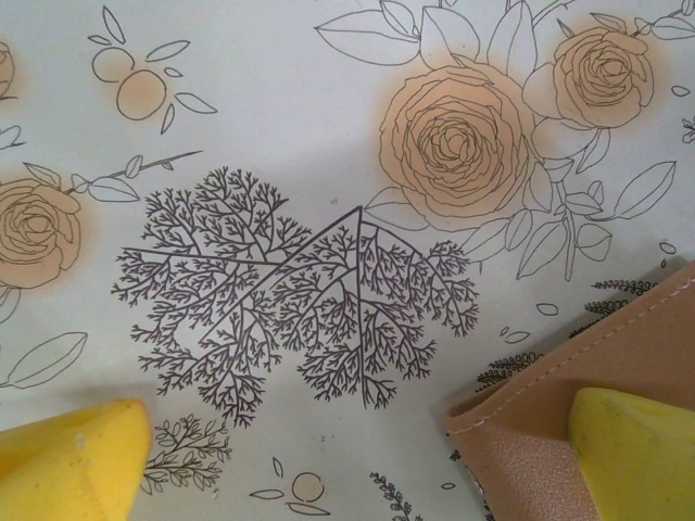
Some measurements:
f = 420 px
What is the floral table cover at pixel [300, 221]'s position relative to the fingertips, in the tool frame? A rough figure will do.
Roughly 1 cm left, 4 cm up and 3 cm forward.
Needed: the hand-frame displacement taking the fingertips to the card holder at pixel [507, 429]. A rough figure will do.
3 cm right, 0 cm down and 0 cm back to reach the card holder at pixel [507, 429].
